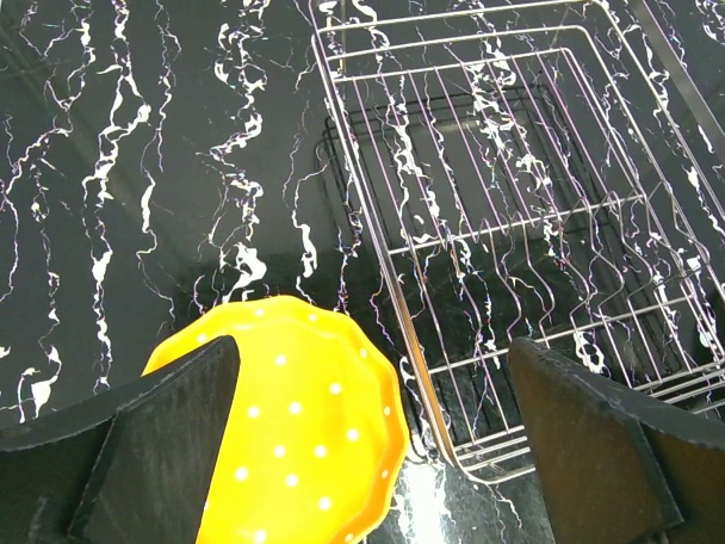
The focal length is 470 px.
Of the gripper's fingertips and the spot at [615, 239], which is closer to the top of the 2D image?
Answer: the spot at [615, 239]
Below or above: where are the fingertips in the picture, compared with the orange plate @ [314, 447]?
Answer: above
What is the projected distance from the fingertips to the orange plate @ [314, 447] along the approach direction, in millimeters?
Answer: roughly 46 mm
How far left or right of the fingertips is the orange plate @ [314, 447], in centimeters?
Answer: 4.7 cm left
